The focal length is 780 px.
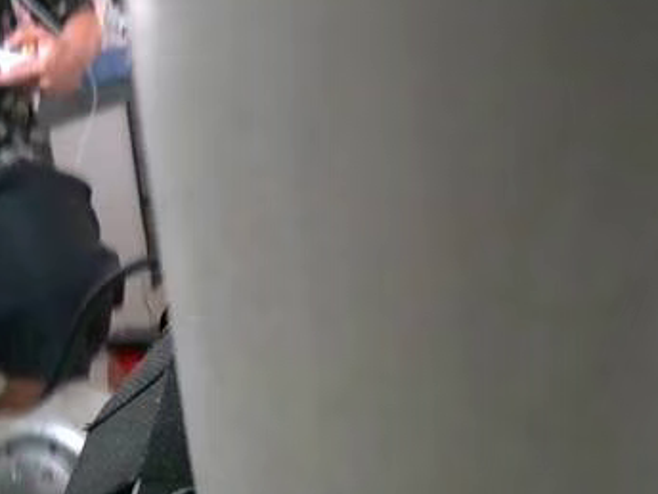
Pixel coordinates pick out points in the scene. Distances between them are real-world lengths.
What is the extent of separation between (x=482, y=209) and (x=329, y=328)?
0.56 inches

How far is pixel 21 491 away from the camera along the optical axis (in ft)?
1.001

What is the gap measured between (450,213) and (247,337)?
0.020 metres

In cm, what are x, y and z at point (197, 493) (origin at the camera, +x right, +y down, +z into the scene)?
(-1.1, 2.1, 6.9)

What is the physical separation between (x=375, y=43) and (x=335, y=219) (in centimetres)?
1.2

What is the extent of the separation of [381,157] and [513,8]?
0.46 inches

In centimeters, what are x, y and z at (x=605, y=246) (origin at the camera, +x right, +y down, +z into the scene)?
(1.7, 0.0, 4.7)

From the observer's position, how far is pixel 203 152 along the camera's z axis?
54 mm

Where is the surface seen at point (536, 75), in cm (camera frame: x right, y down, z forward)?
(1.2, -1.0, 4.4)

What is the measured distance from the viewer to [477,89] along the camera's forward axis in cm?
4.5

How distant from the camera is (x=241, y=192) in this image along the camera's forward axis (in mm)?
54

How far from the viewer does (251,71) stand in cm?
4.9

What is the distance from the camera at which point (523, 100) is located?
0.044 meters

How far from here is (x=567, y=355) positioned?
0.052 metres

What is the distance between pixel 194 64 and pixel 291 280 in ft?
0.053

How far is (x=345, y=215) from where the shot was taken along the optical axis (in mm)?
50

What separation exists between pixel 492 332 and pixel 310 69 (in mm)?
21

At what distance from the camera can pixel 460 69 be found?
44mm
